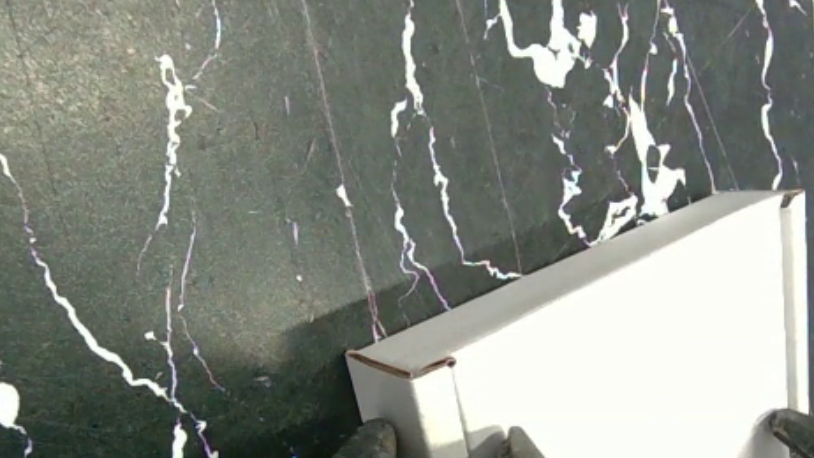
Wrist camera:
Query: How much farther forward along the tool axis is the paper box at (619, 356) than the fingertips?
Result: 2.3 cm
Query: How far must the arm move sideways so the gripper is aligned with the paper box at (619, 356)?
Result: right 3.9 cm
